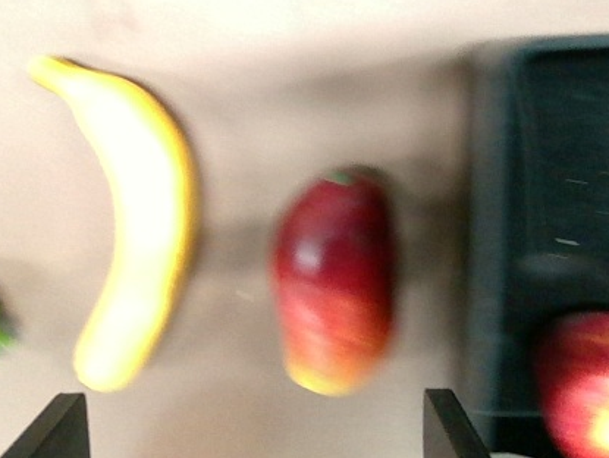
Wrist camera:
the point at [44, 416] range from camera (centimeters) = 13.7
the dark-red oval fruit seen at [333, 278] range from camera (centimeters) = 26.2
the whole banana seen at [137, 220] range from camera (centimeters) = 29.3
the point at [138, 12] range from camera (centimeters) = 27.8
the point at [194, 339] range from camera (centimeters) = 35.1
